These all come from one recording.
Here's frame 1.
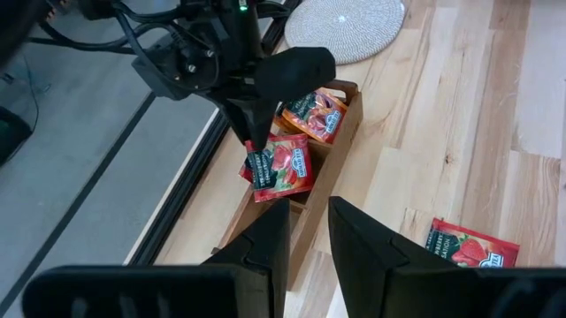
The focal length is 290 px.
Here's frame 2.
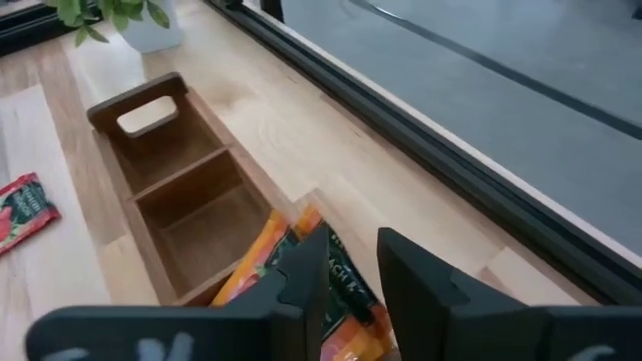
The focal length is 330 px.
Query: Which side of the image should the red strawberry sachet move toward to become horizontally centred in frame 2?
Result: right
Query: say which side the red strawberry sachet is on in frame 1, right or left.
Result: right
